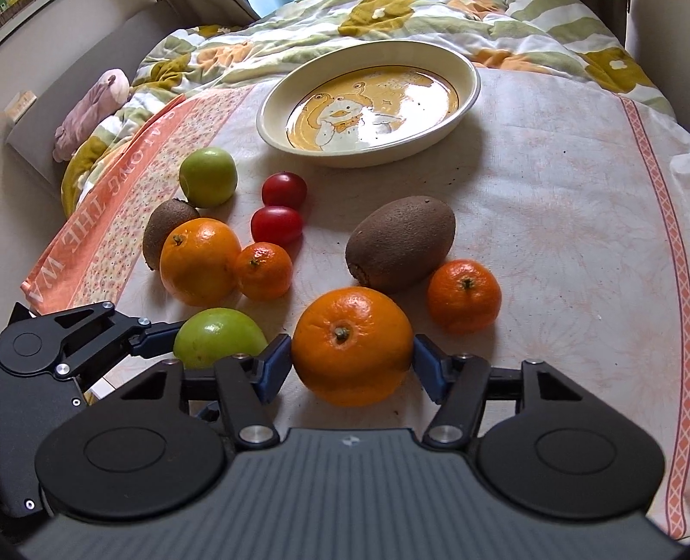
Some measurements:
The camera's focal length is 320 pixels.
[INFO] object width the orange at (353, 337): 5cm.
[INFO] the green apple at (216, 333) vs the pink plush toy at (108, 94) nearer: The green apple.
